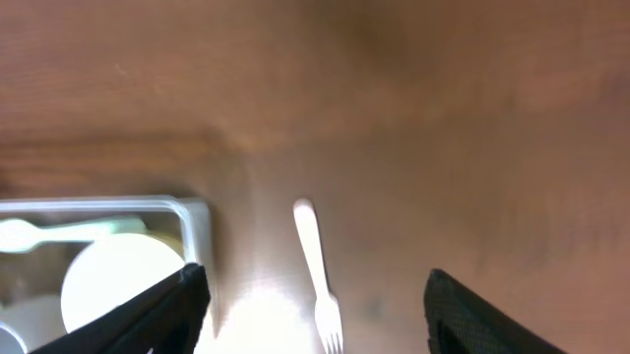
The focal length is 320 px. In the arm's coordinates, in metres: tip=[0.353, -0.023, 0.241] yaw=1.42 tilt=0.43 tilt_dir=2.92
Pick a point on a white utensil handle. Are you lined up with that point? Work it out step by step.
White utensil handle: at (305, 216)
Where the gripper would land: (305, 208)
Offset right in the image ≈ 0.000 m
Offset up in the image ≈ -0.009 m
Image right, in the arm's axes = (cos(yaw), sin(yaw)) = (cos(1.42), sin(1.42)) = (0.150, 0.989)
Image up, in the arm's axes = (-sin(yaw), cos(yaw)) = (-0.989, 0.150)
Move = offset right × image right + offset up × image up = 0.000 × (0.150, 0.989) + (-0.009) × (-0.989, 0.150) = (0.009, -0.001) m
Target = tip + move = (0.353, -0.023) + (0.009, -0.001) = (0.362, -0.024) m
Distance to move = √(0.009² + (-0.001)²) = 0.009 m
Lined up (within 0.02 m)? 0.009 < 0.02, so yes
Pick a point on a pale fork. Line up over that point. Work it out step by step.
Pale fork: at (327, 305)
Where the gripper would land: (305, 208)
Offset right in the image ≈ 0.024 m
Offset up in the image ≈ -0.107 m
Image right, in the arm's axes = (cos(yaw), sin(yaw)) = (cos(1.42), sin(1.42)) = (0.150, 0.989)
Image up, in the arm's axes = (-sin(yaw), cos(yaw)) = (-0.989, 0.150)
Move = offset right × image right + offset up × image up = 0.024 × (0.150, 0.989) + (-0.107) × (-0.989, 0.150) = (0.109, 0.008) m
Target = tip + move = (0.353, -0.023) + (0.109, 0.008) = (0.462, -0.015) m
Distance to move = √(0.109² + 0.008²) = 0.109 m
Already lined up (within 0.02 m)? 0.109 ≥ 0.02, so no
